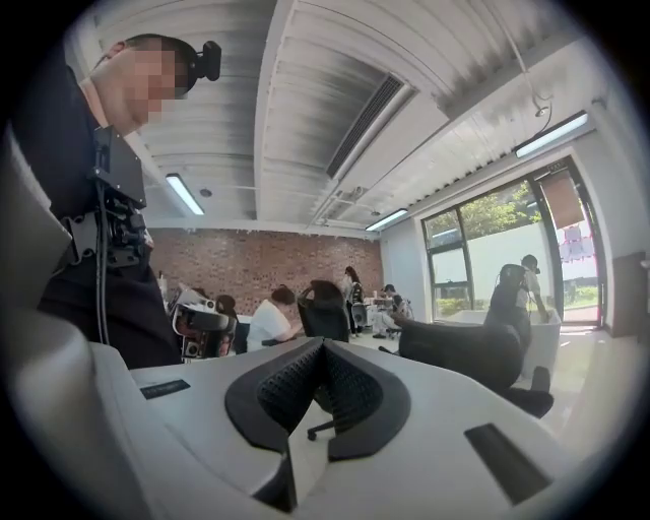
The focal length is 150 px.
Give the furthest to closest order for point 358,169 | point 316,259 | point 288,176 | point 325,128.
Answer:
point 316,259 → point 288,176 → point 358,169 → point 325,128

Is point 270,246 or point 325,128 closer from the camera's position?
point 325,128

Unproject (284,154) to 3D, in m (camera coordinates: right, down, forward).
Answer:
(-0.638, -1.842, 2.388)

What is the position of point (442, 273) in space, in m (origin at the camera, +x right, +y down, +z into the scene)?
(3.643, 0.453, 3.904)

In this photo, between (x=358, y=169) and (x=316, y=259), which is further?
(x=316, y=259)

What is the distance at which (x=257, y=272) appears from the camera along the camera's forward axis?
13.943 feet

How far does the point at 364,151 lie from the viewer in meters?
1.998

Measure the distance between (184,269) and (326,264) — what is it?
4350mm

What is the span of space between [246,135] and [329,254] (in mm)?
4056

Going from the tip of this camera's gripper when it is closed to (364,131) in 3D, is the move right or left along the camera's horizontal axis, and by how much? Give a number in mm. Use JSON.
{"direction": "right", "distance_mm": 561}

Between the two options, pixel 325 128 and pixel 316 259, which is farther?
pixel 316 259

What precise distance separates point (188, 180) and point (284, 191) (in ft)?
7.418

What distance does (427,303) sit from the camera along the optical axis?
13.527 feet

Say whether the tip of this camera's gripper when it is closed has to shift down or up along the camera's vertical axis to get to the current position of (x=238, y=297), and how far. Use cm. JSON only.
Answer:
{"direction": "down", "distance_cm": 102.1}

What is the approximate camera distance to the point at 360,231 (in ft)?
19.239

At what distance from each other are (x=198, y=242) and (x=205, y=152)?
267.2cm

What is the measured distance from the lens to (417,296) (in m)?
4.409

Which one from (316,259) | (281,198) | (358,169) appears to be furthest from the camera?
(316,259)

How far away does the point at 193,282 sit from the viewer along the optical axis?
11.586 ft

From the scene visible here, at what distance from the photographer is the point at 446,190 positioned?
324.1 centimetres

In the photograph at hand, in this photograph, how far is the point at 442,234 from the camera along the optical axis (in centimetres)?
390.5

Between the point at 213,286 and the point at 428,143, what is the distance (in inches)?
223.29

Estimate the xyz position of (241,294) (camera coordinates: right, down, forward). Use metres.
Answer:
(-2.235, 0.994, 3.980)

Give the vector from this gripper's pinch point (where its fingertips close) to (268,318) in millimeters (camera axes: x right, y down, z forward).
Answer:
(-608, 651, 1585)

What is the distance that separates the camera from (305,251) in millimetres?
4913

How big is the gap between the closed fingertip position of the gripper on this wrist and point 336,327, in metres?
0.897

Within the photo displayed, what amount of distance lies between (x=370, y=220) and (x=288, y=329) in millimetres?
4765
